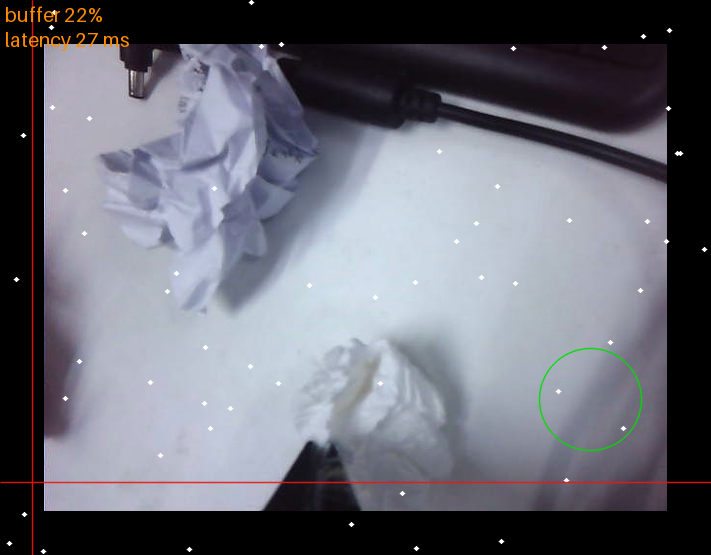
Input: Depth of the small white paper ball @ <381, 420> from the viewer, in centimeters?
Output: 10.3 centimeters
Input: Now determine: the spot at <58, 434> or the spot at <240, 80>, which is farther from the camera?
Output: The spot at <58, 434>
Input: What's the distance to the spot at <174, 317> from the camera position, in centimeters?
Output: 16.1 centimeters
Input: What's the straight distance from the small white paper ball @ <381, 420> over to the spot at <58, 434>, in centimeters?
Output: 13.8 centimeters
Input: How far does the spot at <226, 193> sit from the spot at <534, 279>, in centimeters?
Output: 8.9 centimeters
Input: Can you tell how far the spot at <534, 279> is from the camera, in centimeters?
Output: 12.7 centimeters
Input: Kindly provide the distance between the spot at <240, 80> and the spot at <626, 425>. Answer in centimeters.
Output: 13.6 centimeters
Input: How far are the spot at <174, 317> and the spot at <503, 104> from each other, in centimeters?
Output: 13.1 centimeters
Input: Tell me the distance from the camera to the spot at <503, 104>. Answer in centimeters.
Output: 13.2 centimeters
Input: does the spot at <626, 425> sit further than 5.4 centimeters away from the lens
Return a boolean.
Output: True
